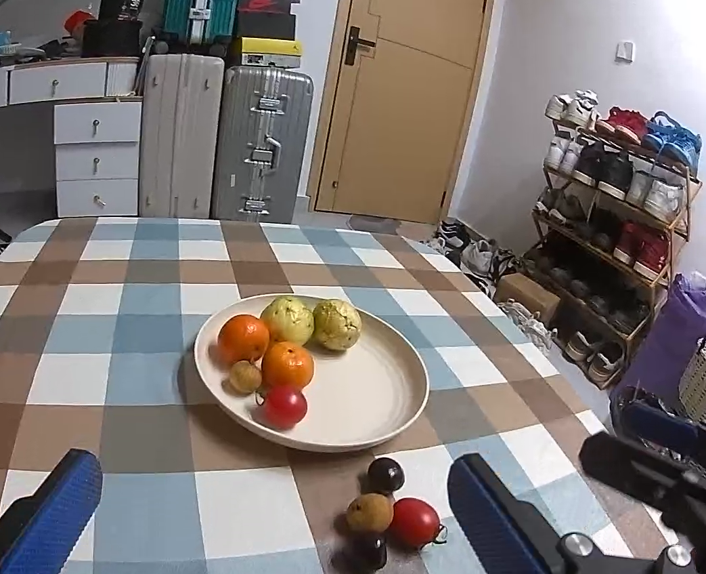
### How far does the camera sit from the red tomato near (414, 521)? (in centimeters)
That's 24.9 cm.

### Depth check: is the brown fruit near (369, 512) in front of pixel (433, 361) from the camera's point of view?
yes

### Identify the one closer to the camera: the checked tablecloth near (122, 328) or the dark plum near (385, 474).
The dark plum, I think.

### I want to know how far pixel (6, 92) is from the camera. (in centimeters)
Depth: 118.9 cm.

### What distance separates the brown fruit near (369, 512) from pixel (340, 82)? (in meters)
About 2.676 m apart.

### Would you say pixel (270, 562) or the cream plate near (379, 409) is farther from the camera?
The farther one is the cream plate near (379, 409).

